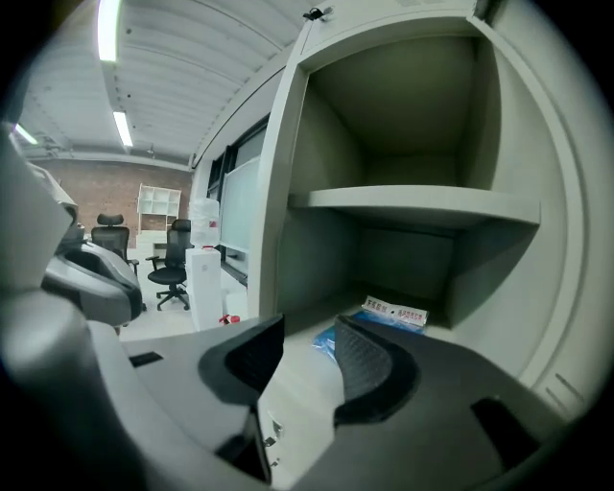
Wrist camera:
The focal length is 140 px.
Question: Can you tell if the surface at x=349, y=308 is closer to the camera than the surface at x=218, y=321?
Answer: yes

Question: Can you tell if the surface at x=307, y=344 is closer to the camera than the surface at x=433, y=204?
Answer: no

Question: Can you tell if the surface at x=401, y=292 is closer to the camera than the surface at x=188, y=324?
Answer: yes

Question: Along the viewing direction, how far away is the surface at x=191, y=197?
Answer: 295.2 centimeters

